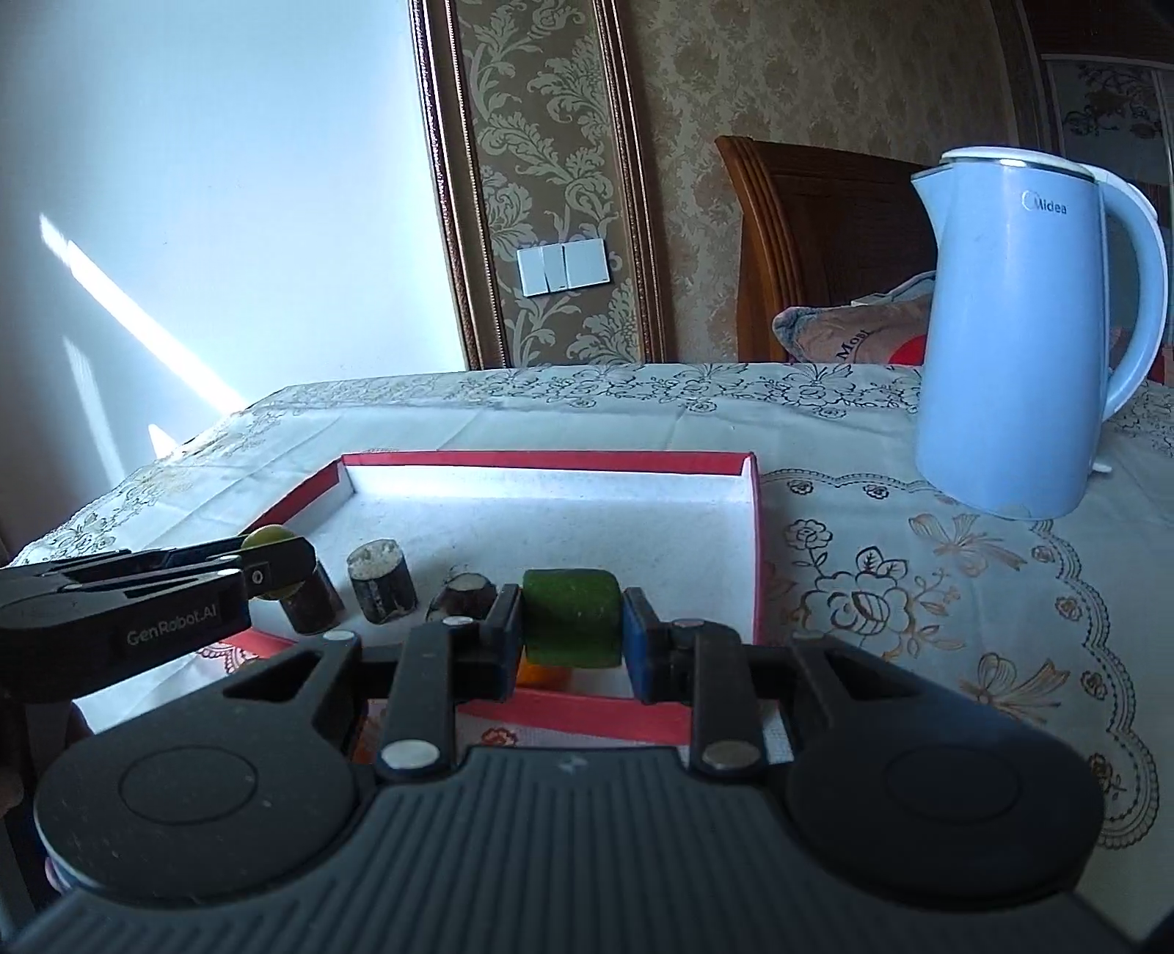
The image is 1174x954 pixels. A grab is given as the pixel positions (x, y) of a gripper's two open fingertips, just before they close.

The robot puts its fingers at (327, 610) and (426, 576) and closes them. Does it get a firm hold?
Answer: No

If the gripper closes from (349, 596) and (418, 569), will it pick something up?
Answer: Yes

